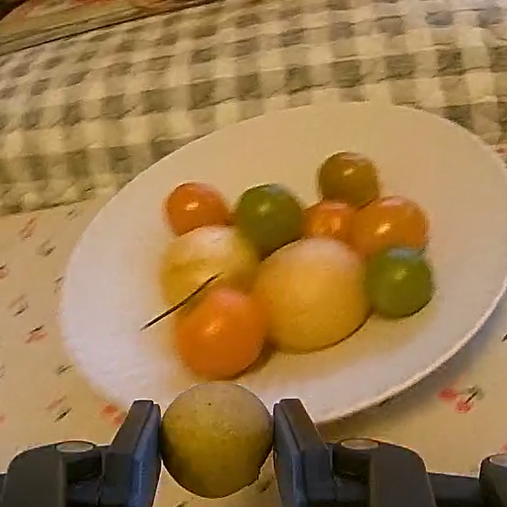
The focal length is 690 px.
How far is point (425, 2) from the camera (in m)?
0.40
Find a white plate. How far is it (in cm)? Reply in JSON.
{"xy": [427, 159], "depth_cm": 32.0}
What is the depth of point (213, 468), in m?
0.13
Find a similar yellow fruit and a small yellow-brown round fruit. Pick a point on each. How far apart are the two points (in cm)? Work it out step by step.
Similar yellow fruit: pixel (202, 253), depth ≈ 29.8 cm
Small yellow-brown round fruit: pixel (309, 283), depth ≈ 26.8 cm
Difference in the image plane ≈ 4.4 cm
Depth difference = 29.8 - 26.8 = 3.0 cm
Distance = √(difference in the image plane² + depth difference²) = √(4.4² + 3.0²) = 5.3 cm
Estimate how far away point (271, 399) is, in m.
0.25
